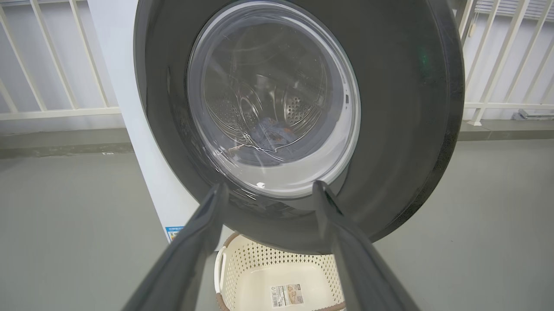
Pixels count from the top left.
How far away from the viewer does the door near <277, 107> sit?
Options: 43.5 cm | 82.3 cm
43.5 cm

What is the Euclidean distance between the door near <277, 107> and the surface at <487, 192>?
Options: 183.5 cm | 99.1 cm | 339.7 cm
99.1 cm

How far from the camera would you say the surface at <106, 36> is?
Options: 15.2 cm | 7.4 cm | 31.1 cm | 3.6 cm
31.1 cm

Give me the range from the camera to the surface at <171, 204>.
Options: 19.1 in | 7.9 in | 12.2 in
19.1 in

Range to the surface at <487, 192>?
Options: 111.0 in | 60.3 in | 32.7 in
32.7 in

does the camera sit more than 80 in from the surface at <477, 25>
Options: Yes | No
No

